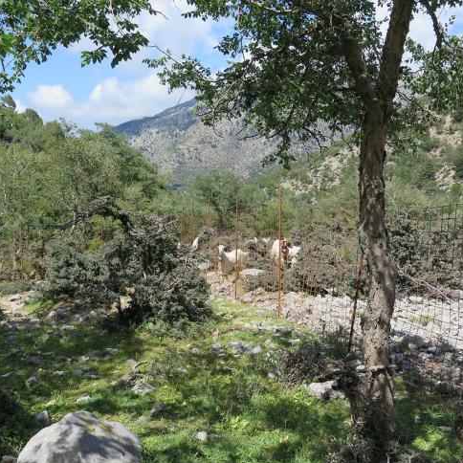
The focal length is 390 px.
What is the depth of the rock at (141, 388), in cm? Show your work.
Edges: (131, 389), (154, 389)
True size ≈ 28.0 cm
Size in pixels = 154 - 131 = 23 px
Depth = focal length · true size / size in pixels = 390 · 28.0 / 23 = 474.8 cm
